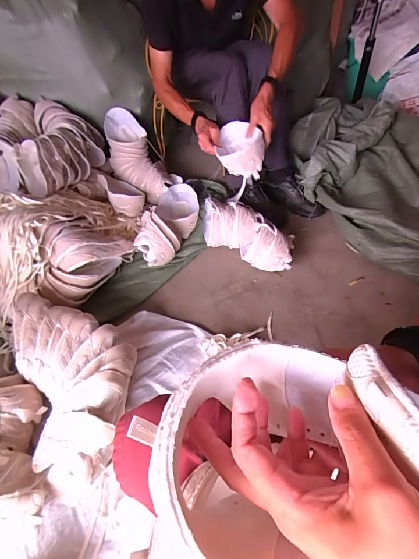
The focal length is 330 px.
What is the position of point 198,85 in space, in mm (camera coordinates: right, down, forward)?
(-40, -729, 1233)

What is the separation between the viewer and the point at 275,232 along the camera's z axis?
1.053 m

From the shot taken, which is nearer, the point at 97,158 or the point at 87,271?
the point at 87,271

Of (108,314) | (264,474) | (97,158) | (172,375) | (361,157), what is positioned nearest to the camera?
(264,474)

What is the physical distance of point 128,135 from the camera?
4.735ft

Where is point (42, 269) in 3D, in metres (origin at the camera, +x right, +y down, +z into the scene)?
(-0.482, -0.028, 0.947)

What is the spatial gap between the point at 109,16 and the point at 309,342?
55.56 inches

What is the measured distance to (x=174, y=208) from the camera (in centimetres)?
131.4

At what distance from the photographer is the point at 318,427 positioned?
0.902ft

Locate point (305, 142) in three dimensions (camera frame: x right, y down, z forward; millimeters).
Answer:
(425, -606, 1458)

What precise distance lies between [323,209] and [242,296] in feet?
1.599

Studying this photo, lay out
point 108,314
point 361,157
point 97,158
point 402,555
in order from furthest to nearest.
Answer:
point 97,158 → point 361,157 → point 108,314 → point 402,555

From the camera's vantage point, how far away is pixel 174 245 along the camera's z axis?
114.9 cm

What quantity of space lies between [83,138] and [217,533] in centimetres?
136.2

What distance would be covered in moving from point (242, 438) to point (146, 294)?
89.6 centimetres

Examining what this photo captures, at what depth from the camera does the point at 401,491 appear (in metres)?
0.157

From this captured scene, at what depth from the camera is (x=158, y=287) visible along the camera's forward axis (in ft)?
3.608

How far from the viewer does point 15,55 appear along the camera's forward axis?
1.202m

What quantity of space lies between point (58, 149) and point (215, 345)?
2.862 ft

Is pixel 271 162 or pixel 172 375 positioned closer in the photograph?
pixel 172 375

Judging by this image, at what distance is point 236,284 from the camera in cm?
109.7

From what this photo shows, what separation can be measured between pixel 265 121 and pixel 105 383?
85.7 centimetres

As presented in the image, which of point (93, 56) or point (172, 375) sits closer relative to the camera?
point (172, 375)
